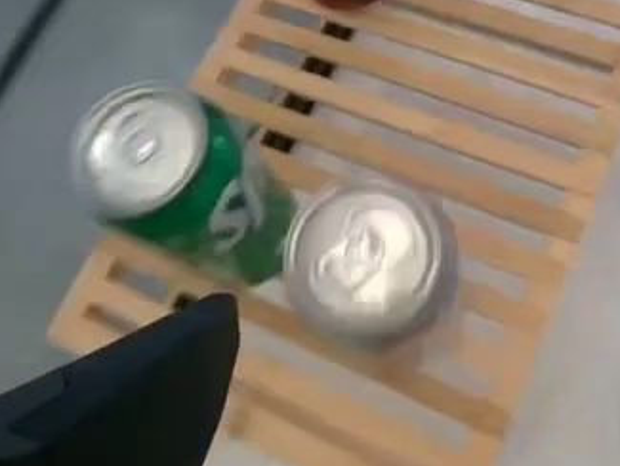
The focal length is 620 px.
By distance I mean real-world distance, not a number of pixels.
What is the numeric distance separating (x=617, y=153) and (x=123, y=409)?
1.660 feet

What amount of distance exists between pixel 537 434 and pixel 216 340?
16.18 inches

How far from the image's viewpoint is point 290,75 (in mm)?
384

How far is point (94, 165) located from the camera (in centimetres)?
24.9

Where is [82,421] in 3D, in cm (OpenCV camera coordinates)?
(-2.4, 2.0, 6.9)

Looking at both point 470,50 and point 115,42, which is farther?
point 115,42

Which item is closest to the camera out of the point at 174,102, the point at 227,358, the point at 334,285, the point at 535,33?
the point at 227,358

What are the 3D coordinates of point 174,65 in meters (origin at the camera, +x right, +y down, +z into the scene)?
(-0.348, -0.436, 1.660)

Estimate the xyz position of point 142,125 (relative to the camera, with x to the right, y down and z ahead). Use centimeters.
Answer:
(-6.4, -4.2, 24.8)

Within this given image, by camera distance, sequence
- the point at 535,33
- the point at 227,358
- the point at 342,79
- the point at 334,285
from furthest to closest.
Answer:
the point at 342,79 → the point at 535,33 → the point at 334,285 → the point at 227,358

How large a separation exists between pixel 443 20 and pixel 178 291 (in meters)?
0.228

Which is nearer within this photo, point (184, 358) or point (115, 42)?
point (184, 358)

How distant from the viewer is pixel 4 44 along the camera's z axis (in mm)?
1836

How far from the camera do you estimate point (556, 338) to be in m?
0.459

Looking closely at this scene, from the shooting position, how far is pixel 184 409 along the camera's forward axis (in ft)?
0.297

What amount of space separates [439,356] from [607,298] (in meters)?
0.216

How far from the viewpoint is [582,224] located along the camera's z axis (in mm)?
315

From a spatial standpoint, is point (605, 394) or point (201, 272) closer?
point (201, 272)

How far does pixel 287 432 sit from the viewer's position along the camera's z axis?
32.4cm

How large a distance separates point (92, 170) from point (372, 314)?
12.4cm

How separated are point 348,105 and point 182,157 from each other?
0.153 metres

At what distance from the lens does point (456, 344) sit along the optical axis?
31.5cm

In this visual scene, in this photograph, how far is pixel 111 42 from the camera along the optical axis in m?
1.736
